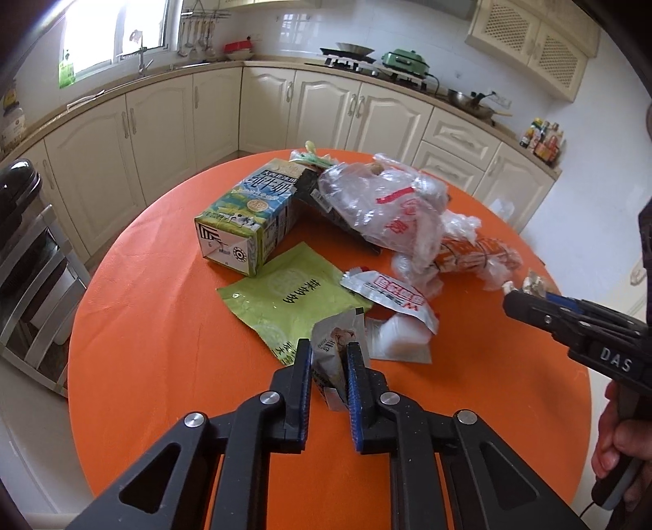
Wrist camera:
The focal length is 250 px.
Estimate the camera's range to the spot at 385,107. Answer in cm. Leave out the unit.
104.4
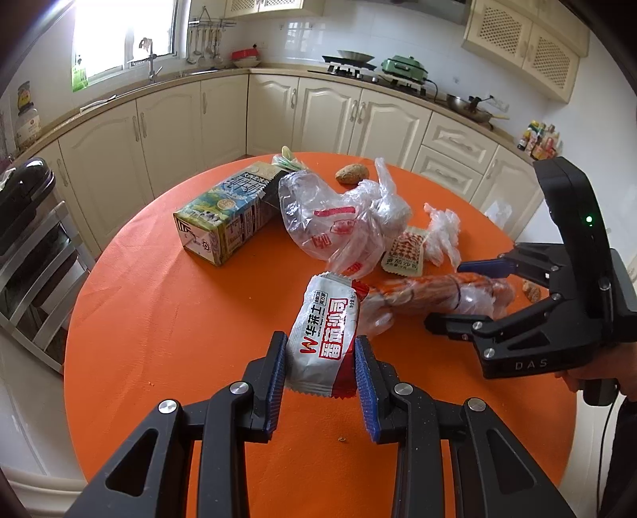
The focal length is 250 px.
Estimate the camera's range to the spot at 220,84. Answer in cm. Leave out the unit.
101.3
